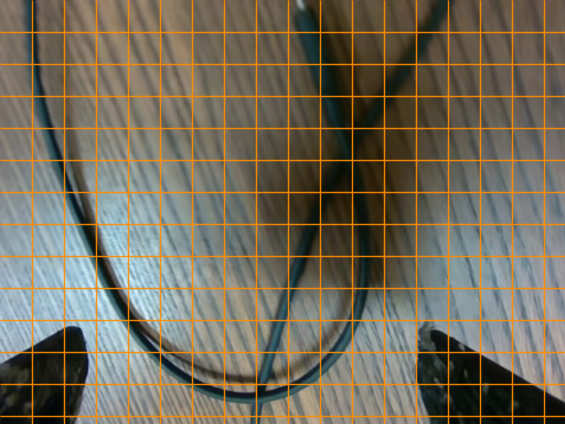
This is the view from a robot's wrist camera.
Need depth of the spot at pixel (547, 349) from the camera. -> 5.4 in.
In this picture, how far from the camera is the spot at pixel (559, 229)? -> 5.0 in.
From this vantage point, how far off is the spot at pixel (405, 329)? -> 5.6 in.
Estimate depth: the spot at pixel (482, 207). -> 5.1 in.
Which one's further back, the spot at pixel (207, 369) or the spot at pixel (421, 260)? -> The spot at pixel (207, 369).
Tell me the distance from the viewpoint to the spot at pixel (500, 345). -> 5.5 in.
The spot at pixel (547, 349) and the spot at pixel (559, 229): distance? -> 1.7 in.
